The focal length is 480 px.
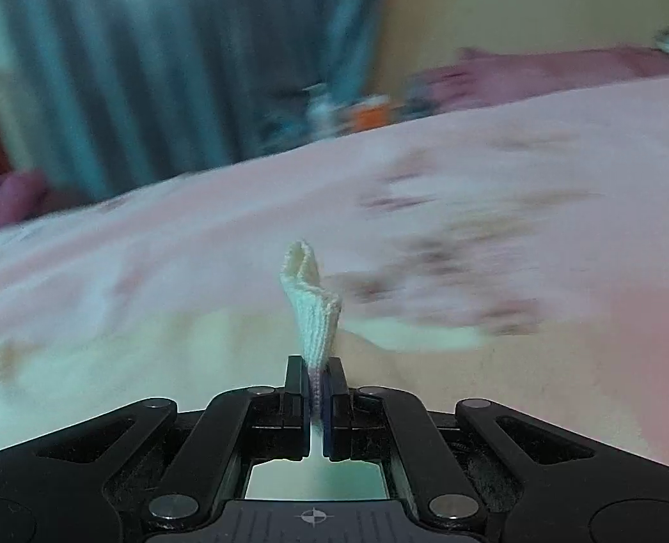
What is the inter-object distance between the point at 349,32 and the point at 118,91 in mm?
758

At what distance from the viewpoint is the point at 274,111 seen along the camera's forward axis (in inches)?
56.84

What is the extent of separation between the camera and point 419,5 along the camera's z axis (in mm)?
1312

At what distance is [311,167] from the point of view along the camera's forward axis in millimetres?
474

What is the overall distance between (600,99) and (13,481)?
0.640 meters

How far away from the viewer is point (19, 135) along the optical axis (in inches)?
54.20

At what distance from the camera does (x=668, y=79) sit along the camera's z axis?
20.31 inches

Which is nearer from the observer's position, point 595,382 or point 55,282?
point 595,382

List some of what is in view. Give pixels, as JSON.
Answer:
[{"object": "small white knitted garment", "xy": [311, 301]}]

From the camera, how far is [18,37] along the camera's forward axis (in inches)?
45.23

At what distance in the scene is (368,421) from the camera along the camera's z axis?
9.7cm

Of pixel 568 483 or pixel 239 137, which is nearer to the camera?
pixel 568 483

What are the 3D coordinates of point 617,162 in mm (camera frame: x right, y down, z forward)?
(275, -102, 393)

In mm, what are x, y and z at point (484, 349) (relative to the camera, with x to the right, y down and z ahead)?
(89, 47, 272)

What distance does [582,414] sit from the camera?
219 millimetres

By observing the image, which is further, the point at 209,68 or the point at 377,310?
the point at 209,68

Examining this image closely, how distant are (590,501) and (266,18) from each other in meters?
1.491

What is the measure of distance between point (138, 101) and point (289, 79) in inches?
19.60
